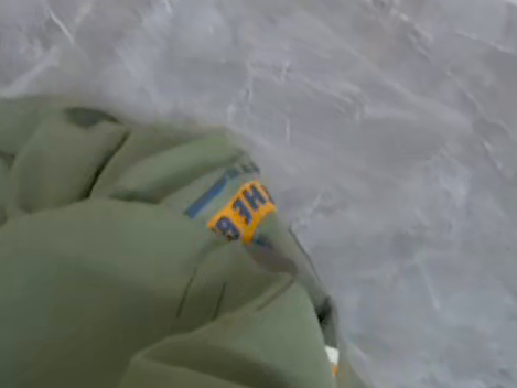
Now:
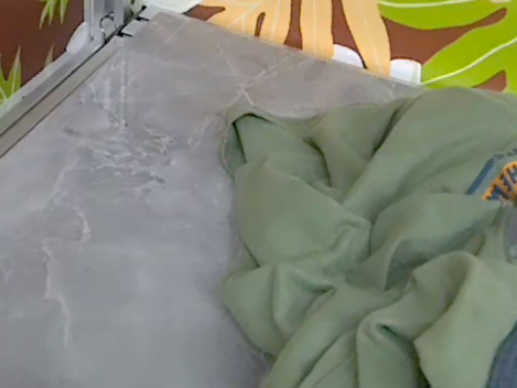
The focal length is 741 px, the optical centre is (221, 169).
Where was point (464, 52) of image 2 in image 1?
out of view
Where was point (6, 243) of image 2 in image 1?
out of view
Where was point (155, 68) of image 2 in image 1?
out of view
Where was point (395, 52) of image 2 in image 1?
out of view
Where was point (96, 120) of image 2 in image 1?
out of view
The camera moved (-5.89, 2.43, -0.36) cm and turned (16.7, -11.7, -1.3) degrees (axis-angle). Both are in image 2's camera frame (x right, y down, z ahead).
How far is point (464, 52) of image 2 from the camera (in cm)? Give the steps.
Same point in image 1: out of view, so can't triangulate
Depth by eye ~ 54.3 cm
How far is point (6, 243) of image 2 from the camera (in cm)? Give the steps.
Same point in image 1: out of view, so can't triangulate
Depth by eye ~ 36.5 cm
